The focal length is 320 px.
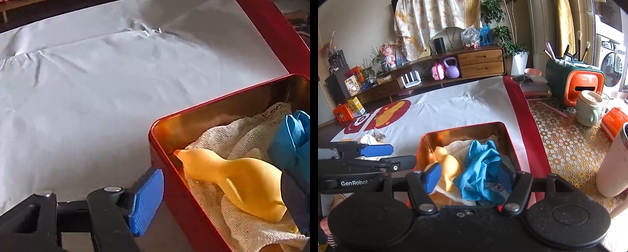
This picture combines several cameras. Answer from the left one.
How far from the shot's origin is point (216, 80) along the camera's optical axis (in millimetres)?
387

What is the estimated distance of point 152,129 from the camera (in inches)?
9.71

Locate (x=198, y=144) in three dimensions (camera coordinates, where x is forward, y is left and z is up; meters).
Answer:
(0.282, -0.039, -0.017)

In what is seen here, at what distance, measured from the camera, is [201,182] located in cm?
25.3

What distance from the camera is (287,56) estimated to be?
15.19 inches

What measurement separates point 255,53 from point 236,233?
0.272m

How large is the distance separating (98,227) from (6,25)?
166.3 centimetres

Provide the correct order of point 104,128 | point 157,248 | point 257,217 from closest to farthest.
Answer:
point 257,217 → point 157,248 → point 104,128

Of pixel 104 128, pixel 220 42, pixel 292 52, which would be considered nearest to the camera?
pixel 104 128

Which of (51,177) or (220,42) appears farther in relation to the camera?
(220,42)

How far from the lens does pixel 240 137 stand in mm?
291

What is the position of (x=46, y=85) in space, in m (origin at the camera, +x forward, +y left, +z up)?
(0.392, 0.143, 0.049)

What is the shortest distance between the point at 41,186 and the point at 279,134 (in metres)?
0.222

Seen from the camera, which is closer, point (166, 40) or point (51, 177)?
point (51, 177)

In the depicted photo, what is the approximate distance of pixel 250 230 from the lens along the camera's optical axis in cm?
20.8

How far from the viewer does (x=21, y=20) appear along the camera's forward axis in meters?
1.466

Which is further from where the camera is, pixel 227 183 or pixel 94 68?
pixel 94 68

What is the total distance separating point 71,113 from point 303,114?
247 millimetres

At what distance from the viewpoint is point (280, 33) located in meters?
0.395

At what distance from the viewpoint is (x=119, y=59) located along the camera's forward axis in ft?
1.396

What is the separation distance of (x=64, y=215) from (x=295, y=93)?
0.911 ft

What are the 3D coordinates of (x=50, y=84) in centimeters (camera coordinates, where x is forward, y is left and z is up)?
(39.3, 13.8, 5.0)

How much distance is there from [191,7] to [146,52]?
113 mm
